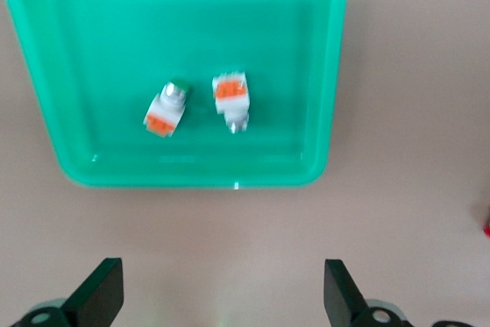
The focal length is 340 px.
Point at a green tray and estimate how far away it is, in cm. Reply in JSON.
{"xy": [110, 26], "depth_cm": 37.0}
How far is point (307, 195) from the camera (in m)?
0.476
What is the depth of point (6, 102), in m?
0.412
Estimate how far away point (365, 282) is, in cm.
55.9
